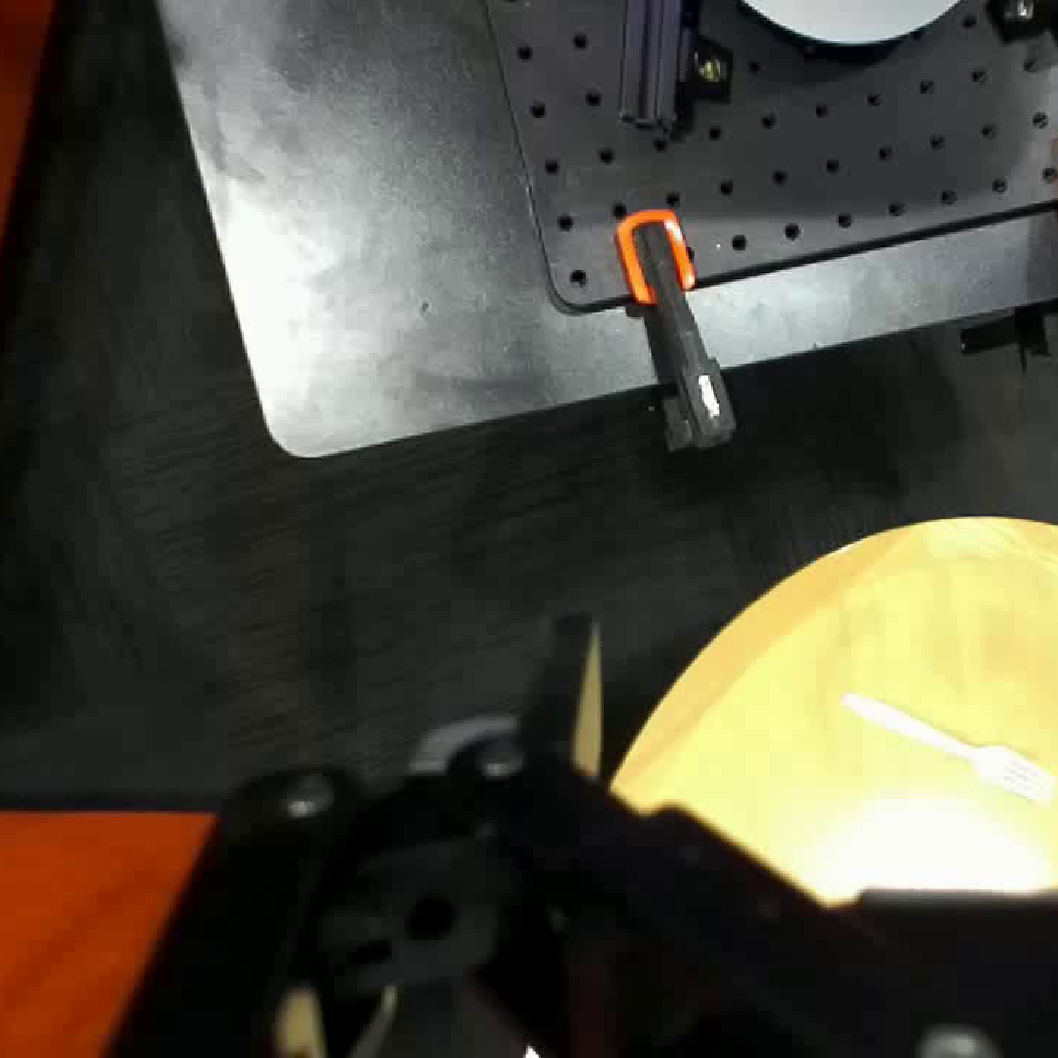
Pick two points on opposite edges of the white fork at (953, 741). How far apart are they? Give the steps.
Physical size ≈ 16.4 cm
Endpoints: (856, 693), (1056, 793)
Apparent size = √((1056 - 856)² + (793 - 693)²) = 224 px
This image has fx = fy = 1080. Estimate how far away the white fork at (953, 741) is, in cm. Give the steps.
Distance from the camera = focal length × physical size / apparent size = 1080 × 16.4 / 224 = 79.1 cm
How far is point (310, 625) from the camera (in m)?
1.22
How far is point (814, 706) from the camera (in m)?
0.74
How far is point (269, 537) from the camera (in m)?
1.21
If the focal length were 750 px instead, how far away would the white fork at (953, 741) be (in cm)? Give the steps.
Distance from the camera = focal length × physical size / apparent size = 750 × 16.4 / 224 = 54.9 cm
